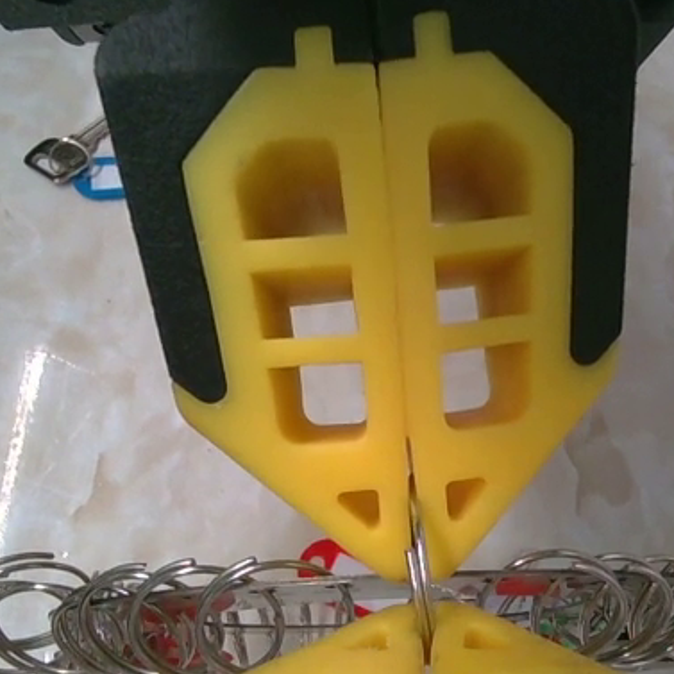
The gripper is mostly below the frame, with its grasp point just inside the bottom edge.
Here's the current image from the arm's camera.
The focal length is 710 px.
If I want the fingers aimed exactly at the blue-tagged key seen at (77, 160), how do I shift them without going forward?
15.0 cm left / 2.6 cm up
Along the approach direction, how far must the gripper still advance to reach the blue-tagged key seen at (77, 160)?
24.4 cm
